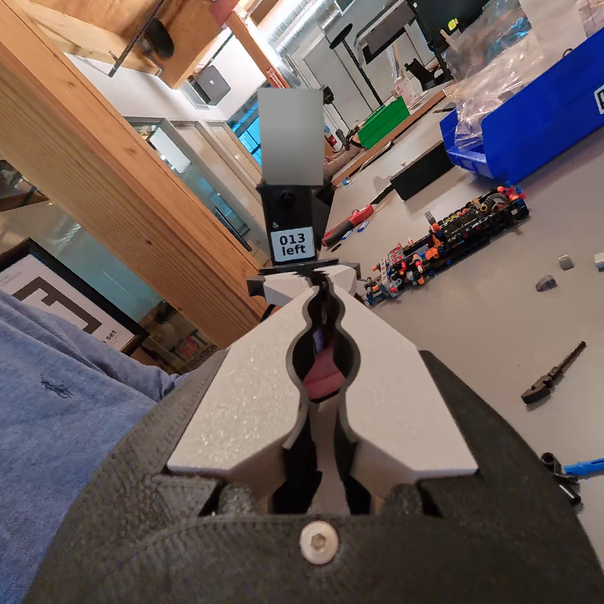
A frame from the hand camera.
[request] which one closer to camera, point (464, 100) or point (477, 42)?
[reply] Point (477, 42).
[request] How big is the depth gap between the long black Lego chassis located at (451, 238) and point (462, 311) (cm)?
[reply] 7.8 centimeters.
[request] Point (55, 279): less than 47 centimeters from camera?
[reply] No.
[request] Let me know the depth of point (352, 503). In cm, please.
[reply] 23.7 centimeters.
